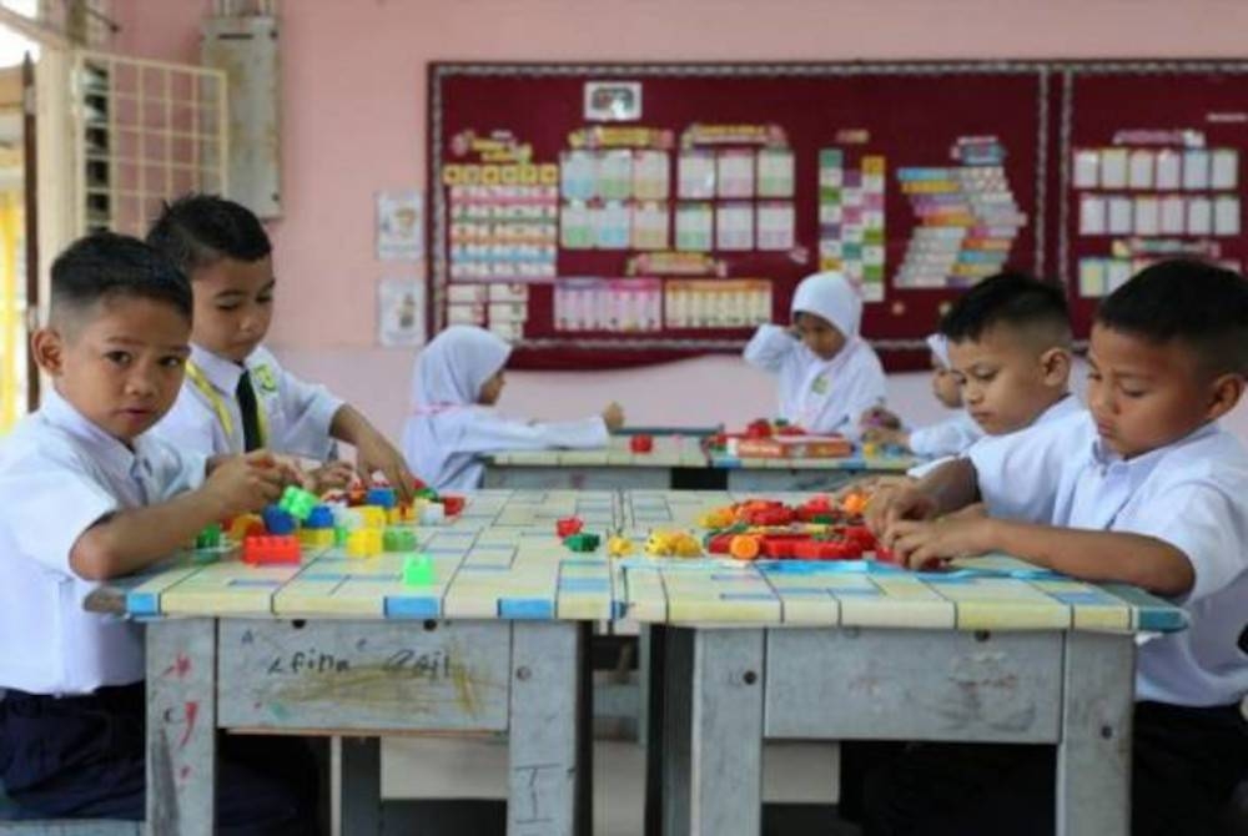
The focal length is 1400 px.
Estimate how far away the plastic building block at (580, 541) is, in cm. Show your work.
Edges: (563, 542), (601, 542)
Real size ≈ 5.3 cm
Size in the image = 601 − 563 = 38 px
Distance = focal length × real size / size in the image = 1400 × 5.3 / 38 = 195.3 cm
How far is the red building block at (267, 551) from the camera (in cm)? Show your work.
Edges: (240, 550), (302, 550)
Real size ≈ 7.8 cm
Size in the image = 302 − 240 = 62 px
Distance = focal length × real size / size in the image = 1400 × 7.8 / 62 = 176.1 cm
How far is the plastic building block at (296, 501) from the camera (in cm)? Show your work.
Edges: (283, 491), (312, 511)
Real size ≈ 5.1 cm
Size in the image = √((312 − 283)² + (511 − 491)²) = 35 px
Distance = focal length × real size / size in the image = 1400 × 5.1 / 35 = 204.0 cm
